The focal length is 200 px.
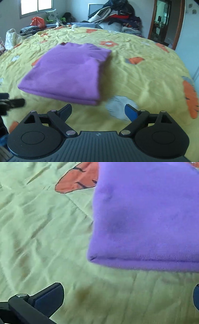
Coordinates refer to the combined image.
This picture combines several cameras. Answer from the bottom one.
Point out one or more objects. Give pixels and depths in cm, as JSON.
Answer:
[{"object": "folded purple garment", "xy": [166, 217], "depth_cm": 23.4}]

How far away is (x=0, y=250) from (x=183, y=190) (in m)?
0.266

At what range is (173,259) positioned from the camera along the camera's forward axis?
19.0 cm

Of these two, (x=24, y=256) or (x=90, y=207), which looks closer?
(x=24, y=256)

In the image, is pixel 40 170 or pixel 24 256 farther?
pixel 40 170

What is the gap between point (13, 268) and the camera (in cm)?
18.6

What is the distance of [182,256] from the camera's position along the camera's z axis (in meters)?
0.190

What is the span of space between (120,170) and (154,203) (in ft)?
0.246

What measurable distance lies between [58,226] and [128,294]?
117 mm

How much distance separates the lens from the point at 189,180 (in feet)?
0.960

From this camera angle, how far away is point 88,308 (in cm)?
16.5

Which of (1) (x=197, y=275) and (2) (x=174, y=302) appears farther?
(1) (x=197, y=275)

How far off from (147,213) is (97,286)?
0.364 feet

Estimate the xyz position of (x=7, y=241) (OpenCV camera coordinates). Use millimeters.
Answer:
(-106, -2, 210)

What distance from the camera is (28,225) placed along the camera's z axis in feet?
0.752

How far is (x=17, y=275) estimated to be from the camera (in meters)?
0.181

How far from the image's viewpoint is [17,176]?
1.014ft

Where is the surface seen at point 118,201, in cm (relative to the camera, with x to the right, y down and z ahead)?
(2.3, -5.2, 24.1)
